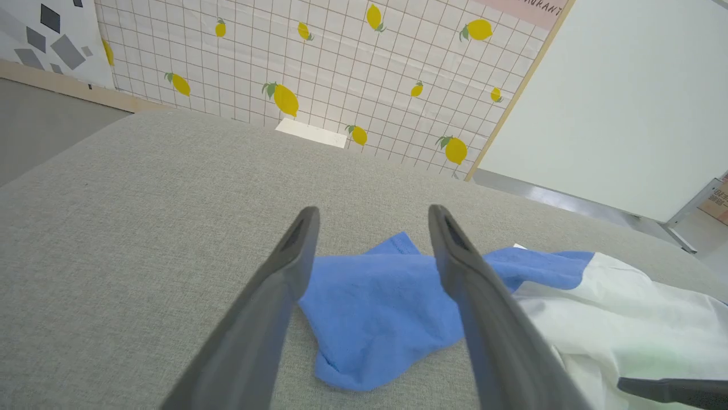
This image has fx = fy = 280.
Operator: Has the blue cloth located at (387, 302) got more than 500 mm of space between it and the camera?
Robot: nope
Operator: How far back from the lens is point (622, 19)? Reply in plain English.
Robot: Its depth is about 801 mm.
Operator: Say the depth of point (621, 64). Reply in plain English.
Robot: Looks like 879 mm.
Operator: The blue cloth located at (387, 302) from the lattice panel located at (318, 63), distance? Reply in plain English.
Robot: Straight line: 772 mm.
Operator: Estimate how far from the lens point (518, 46) is. Reply in plain English.
Robot: Roughly 742 mm from the viewpoint.
